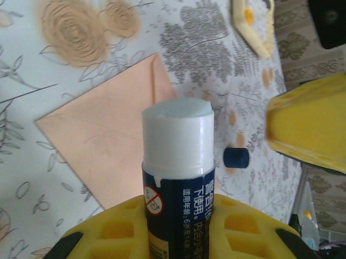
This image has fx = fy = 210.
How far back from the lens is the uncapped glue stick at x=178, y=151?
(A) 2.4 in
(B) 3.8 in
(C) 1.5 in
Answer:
A
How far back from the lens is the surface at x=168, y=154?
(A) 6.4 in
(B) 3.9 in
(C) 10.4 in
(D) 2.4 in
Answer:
D
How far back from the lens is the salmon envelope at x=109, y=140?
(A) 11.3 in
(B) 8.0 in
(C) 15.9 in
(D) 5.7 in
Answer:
D
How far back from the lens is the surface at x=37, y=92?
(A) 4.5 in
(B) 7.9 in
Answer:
A
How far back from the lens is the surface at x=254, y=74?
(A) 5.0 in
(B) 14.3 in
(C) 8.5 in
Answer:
B
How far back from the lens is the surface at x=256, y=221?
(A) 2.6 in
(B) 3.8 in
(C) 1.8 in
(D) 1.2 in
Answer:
A
